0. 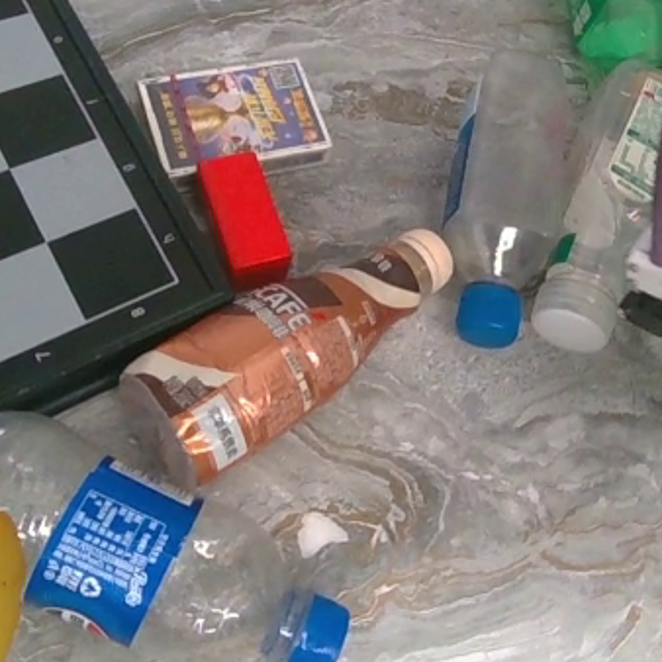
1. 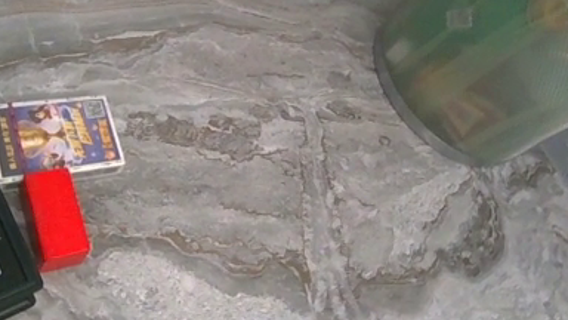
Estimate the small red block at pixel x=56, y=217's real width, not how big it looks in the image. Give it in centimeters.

3.2 centimetres

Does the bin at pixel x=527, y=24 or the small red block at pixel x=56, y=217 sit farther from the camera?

the bin

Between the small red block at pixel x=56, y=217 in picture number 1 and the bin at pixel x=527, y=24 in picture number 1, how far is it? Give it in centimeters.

37.7 centimetres

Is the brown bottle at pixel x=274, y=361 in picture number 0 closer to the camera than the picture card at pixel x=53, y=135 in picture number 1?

yes

